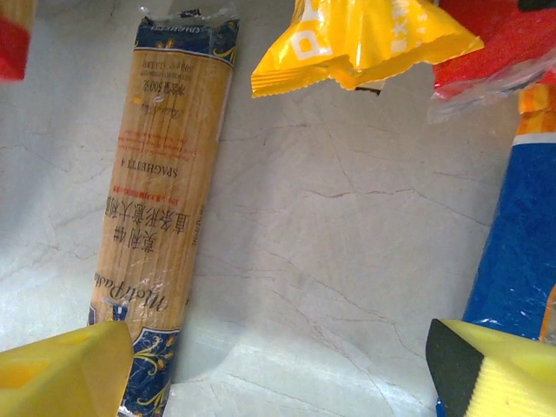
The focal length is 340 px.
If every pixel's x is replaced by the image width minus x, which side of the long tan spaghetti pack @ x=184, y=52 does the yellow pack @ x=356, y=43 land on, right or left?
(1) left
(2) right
1
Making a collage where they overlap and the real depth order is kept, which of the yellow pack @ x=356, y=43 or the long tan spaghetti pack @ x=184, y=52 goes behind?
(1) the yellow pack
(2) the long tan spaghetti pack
2
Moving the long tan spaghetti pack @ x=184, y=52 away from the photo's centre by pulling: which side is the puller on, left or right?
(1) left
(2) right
1
